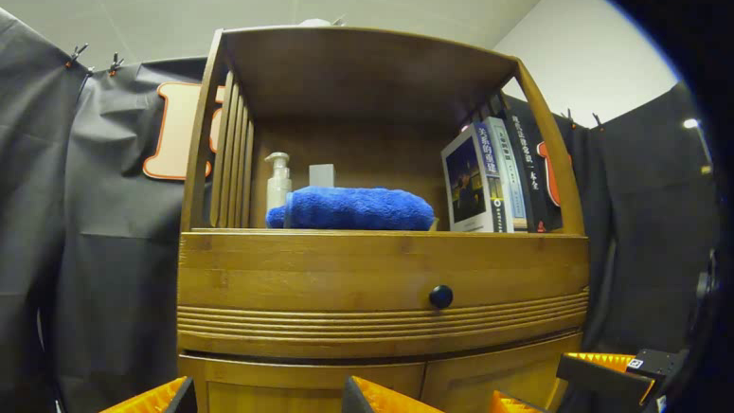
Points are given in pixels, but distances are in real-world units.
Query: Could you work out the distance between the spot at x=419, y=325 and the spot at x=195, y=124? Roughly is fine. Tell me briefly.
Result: About 366 millimetres apart.
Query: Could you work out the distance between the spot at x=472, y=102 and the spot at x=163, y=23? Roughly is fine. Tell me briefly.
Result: About 1052 millimetres apart.
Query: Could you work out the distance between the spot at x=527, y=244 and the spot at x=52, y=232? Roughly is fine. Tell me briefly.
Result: About 783 millimetres apart.
